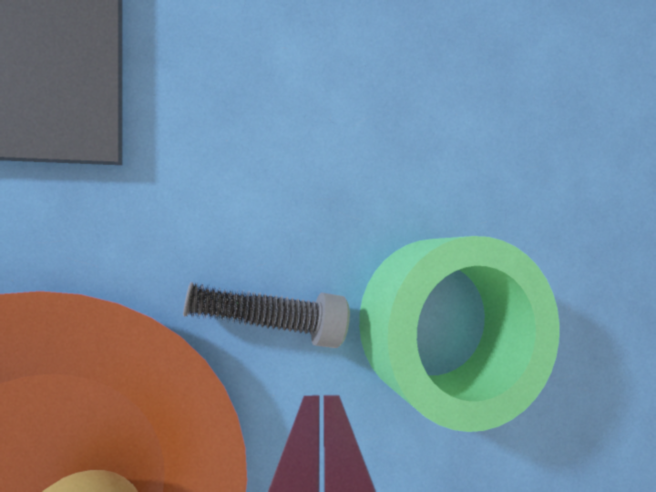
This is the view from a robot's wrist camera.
Prompt: is the camera less than 4 inches away from the tile seen at <61, 81>
Response: No

Prompt: Tell me the distance from the camera to the bolt seen at <275, 312>.
Response: 8.6 inches

Prompt: For the log: distance between the tile seen at <61, 81> and point <136, 199>?
Response: 2.8 inches

